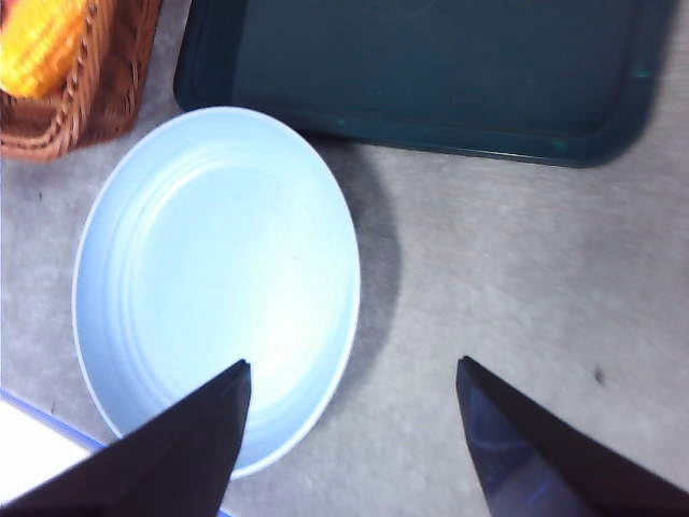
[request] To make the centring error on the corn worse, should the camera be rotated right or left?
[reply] right
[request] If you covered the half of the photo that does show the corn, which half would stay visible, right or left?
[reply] right
